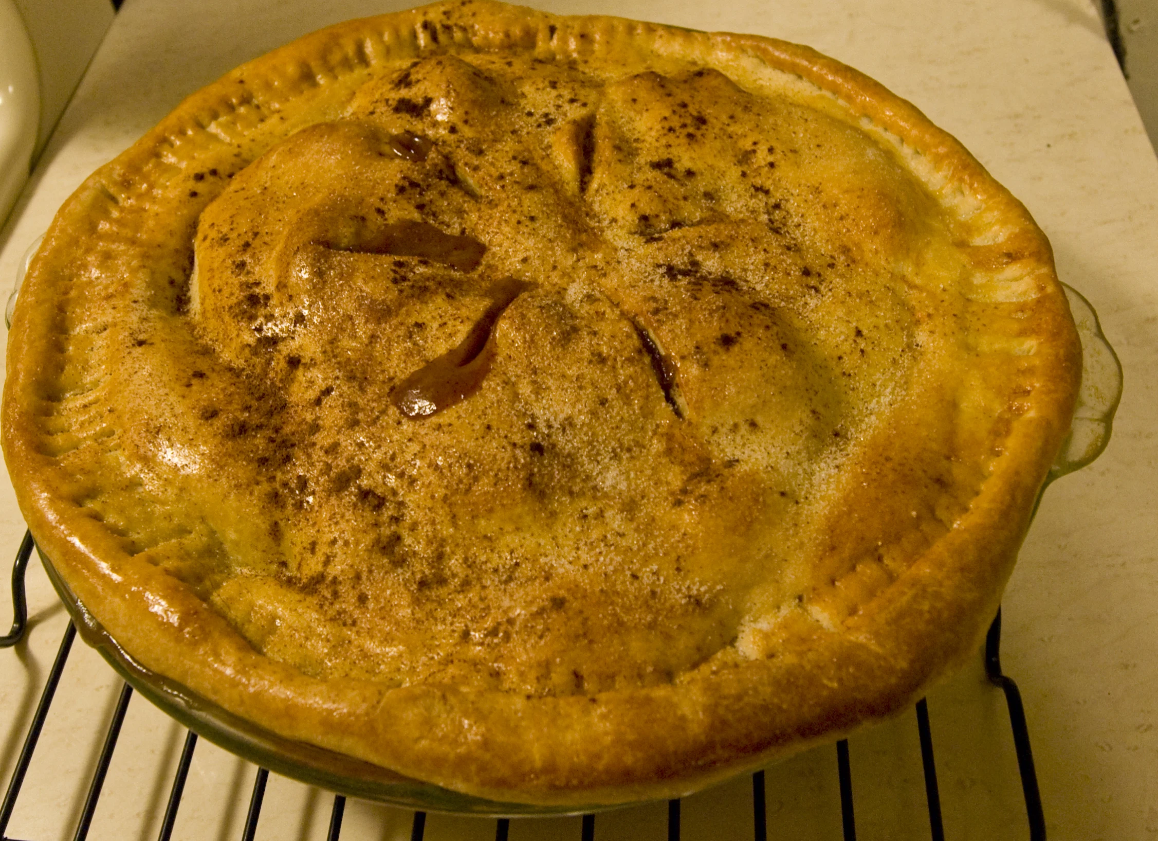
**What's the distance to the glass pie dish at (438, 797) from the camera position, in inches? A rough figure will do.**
The glass pie dish at (438, 797) sits about 12 inches away.

